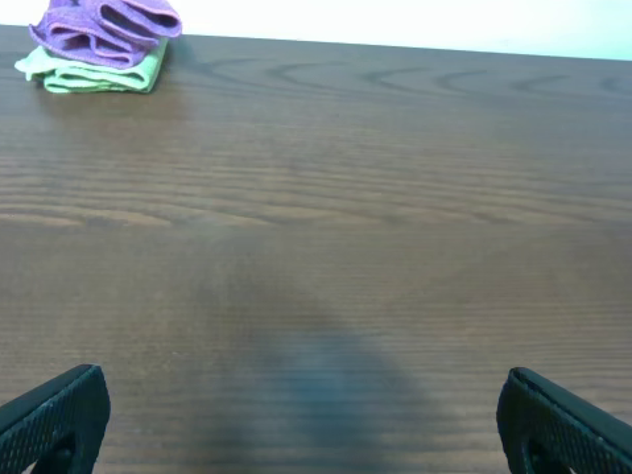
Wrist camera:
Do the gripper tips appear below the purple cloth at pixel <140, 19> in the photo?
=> Yes.
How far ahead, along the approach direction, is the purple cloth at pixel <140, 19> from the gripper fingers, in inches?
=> ~15.1 in.
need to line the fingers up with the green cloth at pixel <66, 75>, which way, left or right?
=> Left.
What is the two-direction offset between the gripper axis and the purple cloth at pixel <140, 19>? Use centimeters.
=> Left by 15.2 cm, up by 8.0 cm.
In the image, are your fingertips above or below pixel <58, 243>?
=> Below.
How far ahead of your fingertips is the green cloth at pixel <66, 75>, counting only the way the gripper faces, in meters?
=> ~0.368 m.
